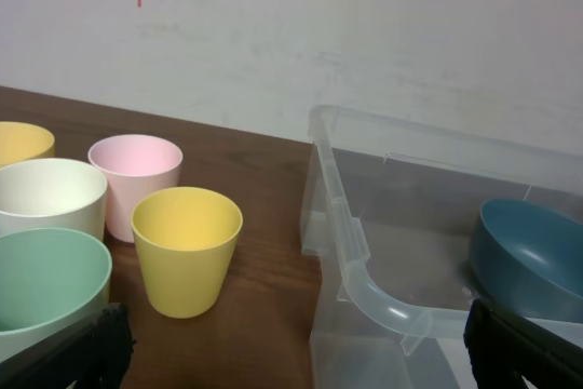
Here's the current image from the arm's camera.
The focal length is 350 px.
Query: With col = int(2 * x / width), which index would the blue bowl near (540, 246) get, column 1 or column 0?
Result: Column 1
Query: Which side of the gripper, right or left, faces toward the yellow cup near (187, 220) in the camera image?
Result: Left
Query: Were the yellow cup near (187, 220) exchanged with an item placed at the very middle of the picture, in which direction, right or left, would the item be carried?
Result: Left
